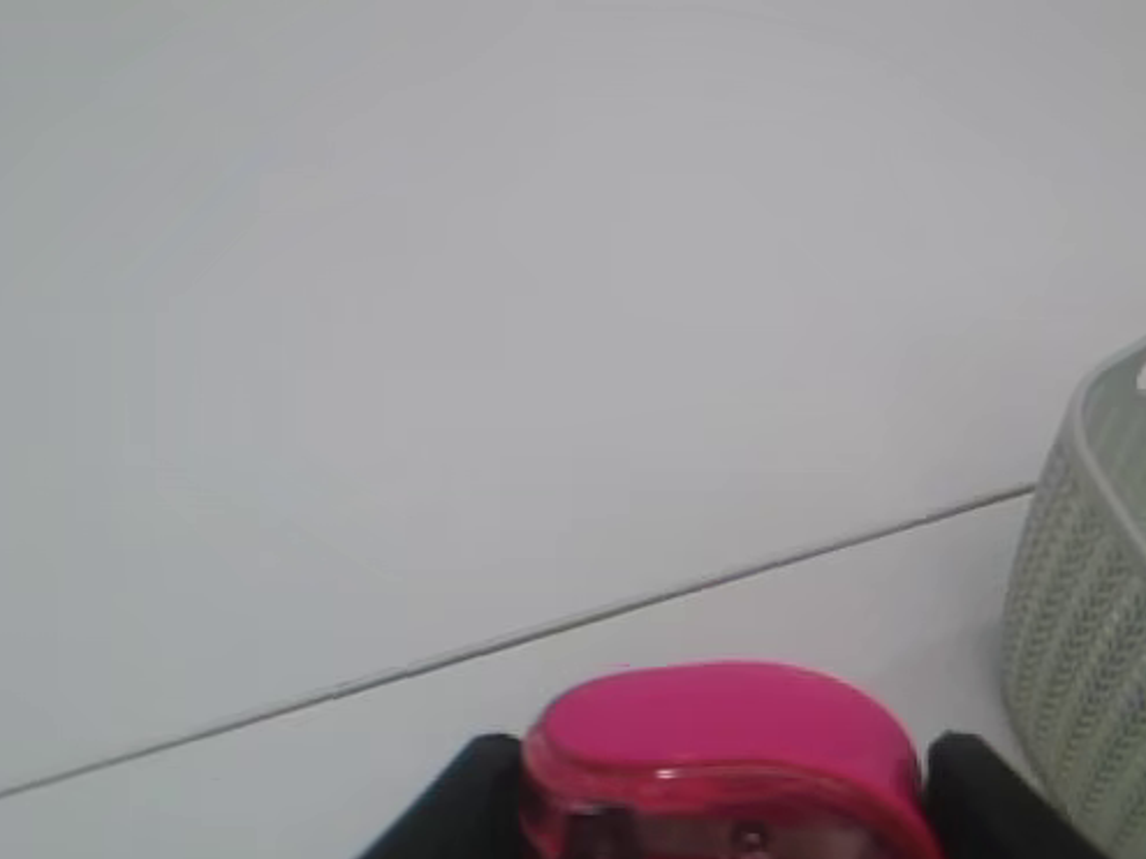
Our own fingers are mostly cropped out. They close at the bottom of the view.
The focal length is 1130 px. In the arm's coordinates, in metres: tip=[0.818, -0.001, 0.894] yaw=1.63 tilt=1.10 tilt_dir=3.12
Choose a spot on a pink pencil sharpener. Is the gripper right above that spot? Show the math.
Pink pencil sharpener: at (728, 846)
Spot straight below the gripper: (726, 817)
Gap right in the picture ≈ -0.003 m
Gap up in the picture ≈ -0.010 m
Picture right, in the arm's axes = (cos(yaw), sin(yaw)) = (cos(1.63), sin(1.63)) = (-0.059, 0.998)
Picture up, in the arm's axes = (-sin(yaw), cos(yaw)) = (-0.998, -0.059)
Move = gap right · picture right + gap up · picture up = -0.003 · (-0.059, 0.998) + (-0.010) · (-0.998, -0.059) = (0.010, -0.002) m
Target = tip + move = (0.818, -0.001) + (0.010, -0.002) = (0.828, -0.003) m
Distance to move = √(0.010² + (-0.002)²) = 0.010 m
Lined up (within 0.02 m)? 0.010 < 0.02, so yes
